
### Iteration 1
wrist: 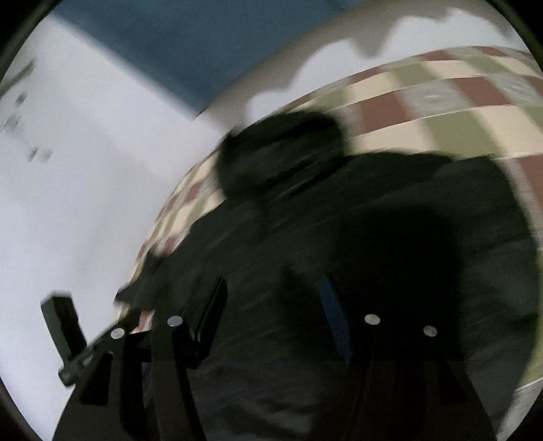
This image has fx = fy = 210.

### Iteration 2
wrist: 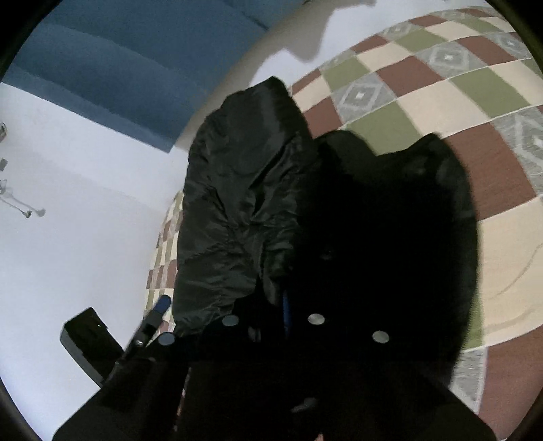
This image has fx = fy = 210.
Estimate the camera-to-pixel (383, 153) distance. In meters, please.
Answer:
0.240 m
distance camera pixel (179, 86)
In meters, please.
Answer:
0.455 m
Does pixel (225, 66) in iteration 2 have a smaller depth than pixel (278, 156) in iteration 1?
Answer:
no
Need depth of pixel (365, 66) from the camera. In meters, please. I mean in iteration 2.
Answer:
0.312 m
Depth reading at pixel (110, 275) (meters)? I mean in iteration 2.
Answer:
0.863 m
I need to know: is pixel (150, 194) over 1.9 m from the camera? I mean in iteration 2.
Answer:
no
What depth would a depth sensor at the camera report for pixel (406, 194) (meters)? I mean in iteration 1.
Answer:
0.159 m
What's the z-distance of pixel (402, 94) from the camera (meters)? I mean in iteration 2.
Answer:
0.235 m
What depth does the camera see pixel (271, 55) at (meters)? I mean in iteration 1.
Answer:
0.456 m
